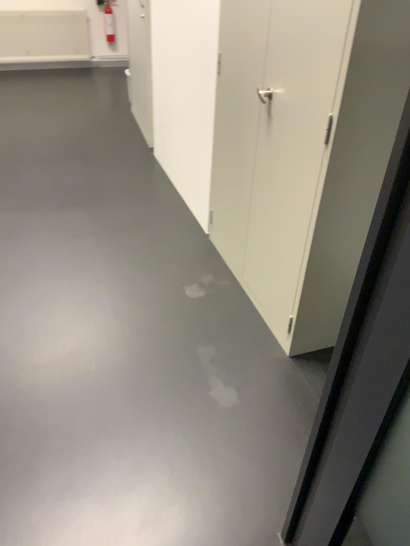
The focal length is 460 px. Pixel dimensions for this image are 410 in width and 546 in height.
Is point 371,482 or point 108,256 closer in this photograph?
point 371,482

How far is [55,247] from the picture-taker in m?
2.55

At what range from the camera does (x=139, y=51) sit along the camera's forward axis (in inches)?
144

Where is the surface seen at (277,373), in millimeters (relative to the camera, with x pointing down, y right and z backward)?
(430, 297, -1847)

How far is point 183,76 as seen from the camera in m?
2.60

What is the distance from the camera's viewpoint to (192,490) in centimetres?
143

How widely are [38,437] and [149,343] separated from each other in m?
0.58

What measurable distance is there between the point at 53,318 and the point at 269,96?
1.32 meters

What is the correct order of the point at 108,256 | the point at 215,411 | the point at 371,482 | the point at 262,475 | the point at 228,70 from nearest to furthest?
the point at 371,482 < the point at 262,475 < the point at 215,411 < the point at 228,70 < the point at 108,256

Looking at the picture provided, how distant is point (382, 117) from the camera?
1400 millimetres

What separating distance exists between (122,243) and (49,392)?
1.08 m

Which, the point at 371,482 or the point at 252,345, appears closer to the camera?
the point at 371,482

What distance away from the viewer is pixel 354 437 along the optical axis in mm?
810

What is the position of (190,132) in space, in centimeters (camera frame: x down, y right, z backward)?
(-77, -8, -262)

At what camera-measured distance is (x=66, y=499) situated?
1400 millimetres

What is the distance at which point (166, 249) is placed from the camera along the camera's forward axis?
8.44 ft

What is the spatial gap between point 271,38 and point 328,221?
26.2 inches

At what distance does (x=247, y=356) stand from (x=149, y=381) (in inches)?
16.6

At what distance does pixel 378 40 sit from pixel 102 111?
382cm

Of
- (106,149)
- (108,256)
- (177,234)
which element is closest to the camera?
(108,256)

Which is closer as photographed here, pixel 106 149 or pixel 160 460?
pixel 160 460

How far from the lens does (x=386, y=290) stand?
69 cm

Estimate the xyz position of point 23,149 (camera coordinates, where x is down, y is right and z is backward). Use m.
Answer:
(-0.96, -1.47, -3.72)
